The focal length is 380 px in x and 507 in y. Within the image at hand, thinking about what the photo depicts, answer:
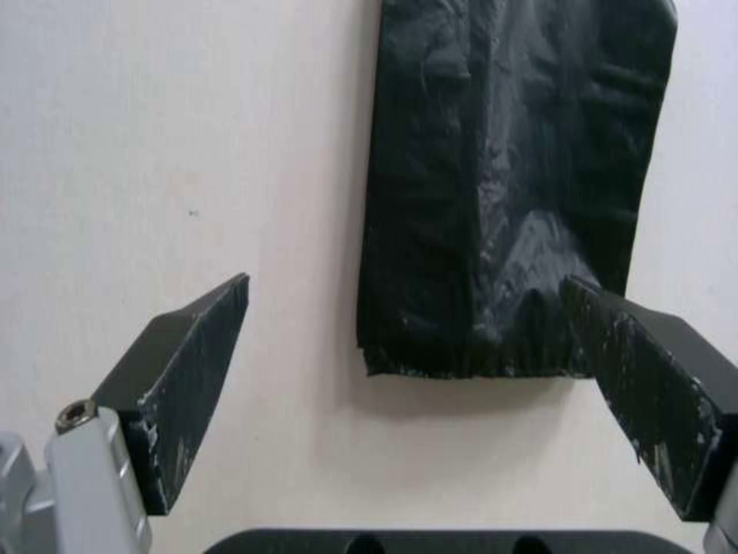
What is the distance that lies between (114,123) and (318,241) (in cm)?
18.8

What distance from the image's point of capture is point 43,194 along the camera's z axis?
0.312m

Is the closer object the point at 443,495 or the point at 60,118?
the point at 60,118

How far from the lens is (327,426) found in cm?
40.5

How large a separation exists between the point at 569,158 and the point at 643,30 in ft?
0.391

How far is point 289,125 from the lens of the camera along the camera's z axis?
1.131 ft

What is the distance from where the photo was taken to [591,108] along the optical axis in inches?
14.47

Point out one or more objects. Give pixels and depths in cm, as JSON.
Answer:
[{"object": "flat black pack", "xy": [507, 192], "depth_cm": 35.0}]

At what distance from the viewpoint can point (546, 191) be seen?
1.196ft

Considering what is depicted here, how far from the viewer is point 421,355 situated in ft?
1.124

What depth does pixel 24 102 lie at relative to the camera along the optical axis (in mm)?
299

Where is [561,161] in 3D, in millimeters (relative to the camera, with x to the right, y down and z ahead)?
(186, -84, 366)

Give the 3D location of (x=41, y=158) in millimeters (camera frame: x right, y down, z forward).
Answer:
(-273, -73, 307)

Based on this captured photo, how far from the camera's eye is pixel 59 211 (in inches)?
12.46

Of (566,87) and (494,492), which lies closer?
(566,87)

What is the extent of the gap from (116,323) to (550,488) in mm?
532

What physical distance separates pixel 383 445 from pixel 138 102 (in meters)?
0.348
